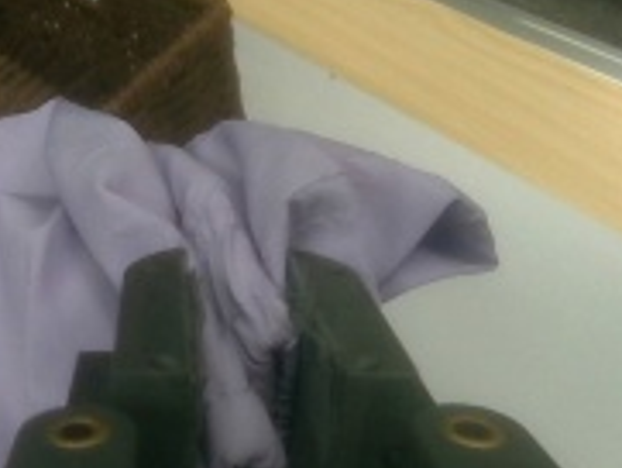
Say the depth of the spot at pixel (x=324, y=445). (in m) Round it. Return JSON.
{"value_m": 0.08}

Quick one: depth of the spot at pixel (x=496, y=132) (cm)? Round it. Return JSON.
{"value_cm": 44}

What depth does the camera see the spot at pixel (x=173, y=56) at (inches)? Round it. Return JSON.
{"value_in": 11}

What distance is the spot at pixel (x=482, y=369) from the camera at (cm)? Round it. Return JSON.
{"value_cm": 34}

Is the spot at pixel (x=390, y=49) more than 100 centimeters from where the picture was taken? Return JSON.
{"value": false}

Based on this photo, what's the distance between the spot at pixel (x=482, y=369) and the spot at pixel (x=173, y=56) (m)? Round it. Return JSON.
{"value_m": 0.19}

